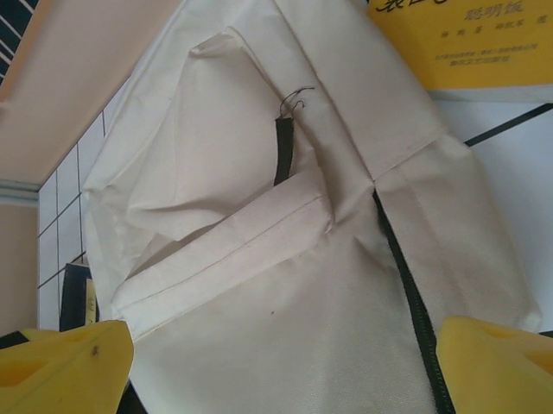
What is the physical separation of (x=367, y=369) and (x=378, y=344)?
0.013 meters

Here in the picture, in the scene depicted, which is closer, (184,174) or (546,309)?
(546,309)

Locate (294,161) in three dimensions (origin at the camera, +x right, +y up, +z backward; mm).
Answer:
(11, 30, -211)

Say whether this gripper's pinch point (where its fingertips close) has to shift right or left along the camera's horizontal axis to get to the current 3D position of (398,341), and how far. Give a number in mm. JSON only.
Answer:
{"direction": "right", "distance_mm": 56}

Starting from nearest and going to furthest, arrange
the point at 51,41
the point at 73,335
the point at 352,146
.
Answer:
the point at 73,335 → the point at 352,146 → the point at 51,41

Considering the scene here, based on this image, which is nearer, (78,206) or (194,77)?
(194,77)

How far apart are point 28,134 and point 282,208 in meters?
0.598

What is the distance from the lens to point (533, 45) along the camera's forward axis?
0.505 ft

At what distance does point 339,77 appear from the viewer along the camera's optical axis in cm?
20.6

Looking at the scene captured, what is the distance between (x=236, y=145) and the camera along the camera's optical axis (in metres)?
0.238

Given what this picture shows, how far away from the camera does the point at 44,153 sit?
638mm

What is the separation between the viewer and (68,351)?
0.236 feet

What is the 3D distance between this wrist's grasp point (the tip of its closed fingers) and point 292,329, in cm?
10.5

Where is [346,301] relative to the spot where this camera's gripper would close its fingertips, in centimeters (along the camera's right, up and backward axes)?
(3.5, -1.3, -8.6)

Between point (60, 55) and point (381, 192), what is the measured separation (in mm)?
485

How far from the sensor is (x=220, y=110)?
24.2cm

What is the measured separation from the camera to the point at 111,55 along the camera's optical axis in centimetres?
47.3

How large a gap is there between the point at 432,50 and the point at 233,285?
184 millimetres

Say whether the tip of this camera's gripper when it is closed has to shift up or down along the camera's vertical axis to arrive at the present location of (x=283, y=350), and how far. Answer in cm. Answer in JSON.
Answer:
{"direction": "down", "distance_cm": 4.4}

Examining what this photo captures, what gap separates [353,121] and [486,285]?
112mm

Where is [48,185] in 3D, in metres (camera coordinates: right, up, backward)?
(-0.440, 0.048, -0.654)

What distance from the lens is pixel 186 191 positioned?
0.872 ft

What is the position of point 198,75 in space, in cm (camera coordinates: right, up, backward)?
(-5.7, 10.0, -25.0)

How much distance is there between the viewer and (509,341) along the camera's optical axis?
0.238ft

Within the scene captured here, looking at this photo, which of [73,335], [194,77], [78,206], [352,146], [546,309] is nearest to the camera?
[73,335]

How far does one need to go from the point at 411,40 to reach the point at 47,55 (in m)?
0.477

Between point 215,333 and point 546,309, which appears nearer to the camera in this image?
point 546,309
